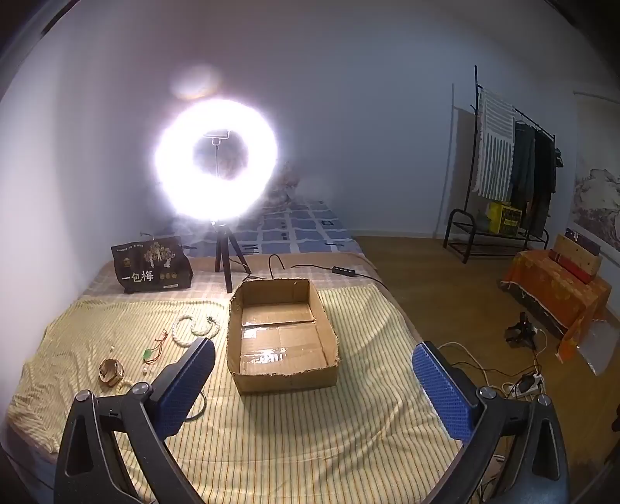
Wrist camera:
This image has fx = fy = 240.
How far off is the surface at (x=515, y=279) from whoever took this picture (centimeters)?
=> It's 116.6 centimeters away.
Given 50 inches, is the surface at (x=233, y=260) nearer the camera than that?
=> yep
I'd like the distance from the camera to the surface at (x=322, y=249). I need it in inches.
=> Approximately 36.2 inches.
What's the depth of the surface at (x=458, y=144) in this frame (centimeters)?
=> I'd estimate 171.1 centimeters.
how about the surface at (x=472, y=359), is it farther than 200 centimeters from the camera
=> nope
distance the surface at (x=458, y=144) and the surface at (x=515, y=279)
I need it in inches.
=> My estimate is 53.5 inches.
